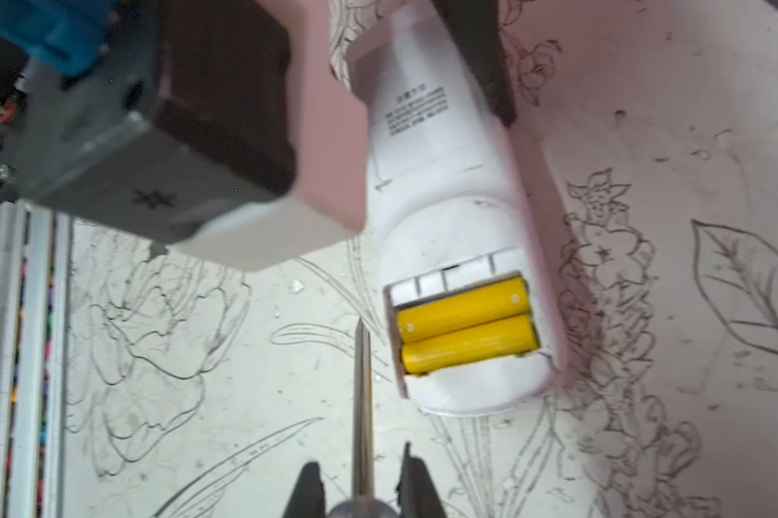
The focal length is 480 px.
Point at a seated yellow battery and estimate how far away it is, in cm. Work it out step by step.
Location: (501, 339)
Edges: (403, 362), (534, 330)
Span in pixels = √((534 − 403)² + (362 − 330)²) = 135 px
True span ≈ 4.2 cm
Distance from the camera = focal length × true span ÷ span in pixels = 480 × 4.2 ÷ 135 = 14.9 cm
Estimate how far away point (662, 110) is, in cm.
15.7
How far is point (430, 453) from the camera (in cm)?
16.3
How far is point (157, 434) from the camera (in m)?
0.22
